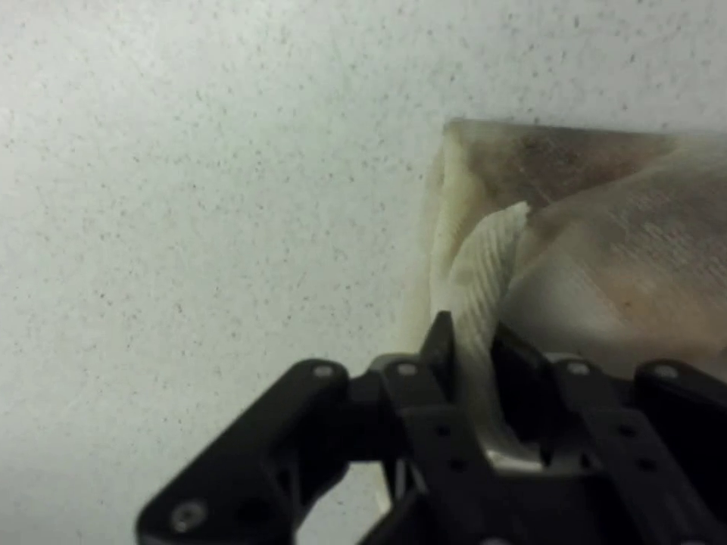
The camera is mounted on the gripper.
[request] Of point (54, 452) and point (448, 515), which has the smaller depth?
[reply] point (448, 515)
[request] Give me the depth of point (514, 170). (in metres)
[reply] 0.221 m
[request] What's the depth of point (610, 462) in this frame in metres?
[reply] 0.089 m
[request] Seen from the camera, which is farther off, point (669, 48) or point (210, 275)?
[reply] point (210, 275)
[request] Need depth of point (29, 361) from the camera. (in metres)
[reply] 0.350 m
[request] What is the Euclidean distance between point (54, 452) and point (514, 170) in metres?
[reply] 0.349 m
[request] Distance of point (210, 275) relative to point (610, 462) in metres?
[reply] 0.233 m
